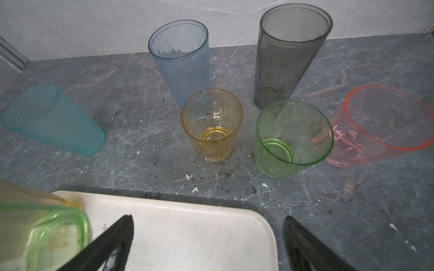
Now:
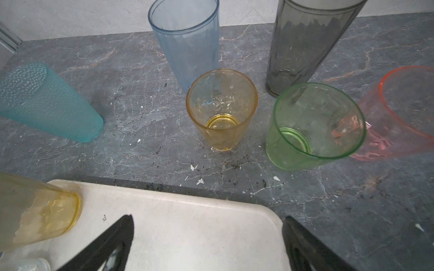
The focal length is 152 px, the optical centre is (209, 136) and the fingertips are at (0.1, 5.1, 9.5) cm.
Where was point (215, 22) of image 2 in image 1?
[205, 50]
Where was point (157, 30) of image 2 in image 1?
[155, 57]
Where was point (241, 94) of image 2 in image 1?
[230, 109]
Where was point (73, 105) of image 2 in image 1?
[78, 121]
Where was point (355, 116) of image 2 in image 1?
[326, 128]
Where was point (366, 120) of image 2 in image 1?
[339, 130]
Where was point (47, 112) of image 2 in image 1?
[55, 128]
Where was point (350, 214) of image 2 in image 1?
[332, 216]
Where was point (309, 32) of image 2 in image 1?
[285, 58]
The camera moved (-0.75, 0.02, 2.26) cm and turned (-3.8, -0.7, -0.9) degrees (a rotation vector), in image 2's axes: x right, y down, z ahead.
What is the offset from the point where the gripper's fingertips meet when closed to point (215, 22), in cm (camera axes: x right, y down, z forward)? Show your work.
Match in image 1: (205, 50)
Lens distortion: small
Corrected for the turn = (205, 50) rotated by (3.8, 0.7, 0.9) degrees = (208, 36)
Shift in y = 36 − 22 = 14 px
Pixels from centre = 36 − 136 = -100 px
Depth = (focal length × move down − pixels from centre × move ahead) ÷ shift = (152 × 0.02 − (-100) × 2.26) ÷ 14 = (3.04 − (-226)) ÷ 14 = 229.04 ÷ 14 = 16.4 cm
Right of the camera ≈ 0.7 cm
Down from the camera ≈ -11.4 cm
Offset = (right, down, depth) − fingertips = (0.7, -11.4, 16.4) − (0.1, 5.1, 9.5) = (0.6, -16.5, 6.9) cm
Would the fingertips close on that exact spot? no
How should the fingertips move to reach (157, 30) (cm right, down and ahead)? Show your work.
Match in image 1: (155, 57)
Lens distortion: small
Corrected for the turn = (155, 57) rotated by (3.8, 0.7, 0.9) degrees = (156, 43)
Shift in y = 43 − 30 = 13 px
Pixels from centre = 43 − 136 = -93 px
Depth = (focal length × move down − pixels from centre × move ahead) ÷ shift = (152 × 0.02 − (-93) × 2.26) ÷ 13 = (3.04 − (-210.18)) ÷ 13 = 213.22 ÷ 13 = 16.4 cm
Right of the camera ≈ -5.6 cm
Down from the camera ≈ -10.7 cm
Offset = (right, down, depth) − fingertips = (-5.6, -10.7, 16.4) − (0.1, 5.1, 9.5) = (-5.7, -15.8, 6.9) cm
Would the fingertips close on that exact spot? no
